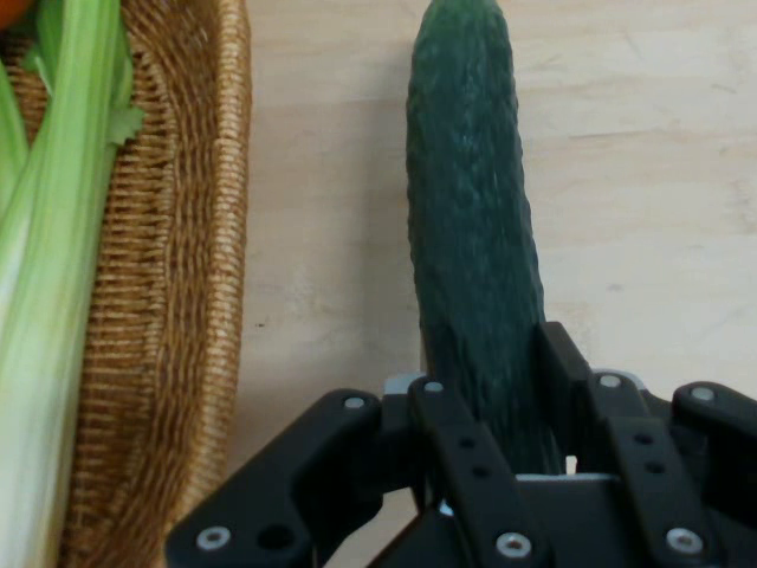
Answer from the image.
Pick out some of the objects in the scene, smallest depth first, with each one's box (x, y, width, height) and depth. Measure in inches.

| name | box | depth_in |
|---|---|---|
| green celery stalk | [0, 0, 119, 568] | 9.2 |
| brown wicker basket | [0, 0, 251, 568] | 10.9 |
| green celery stalk | [0, 62, 28, 156] | 11.6 |

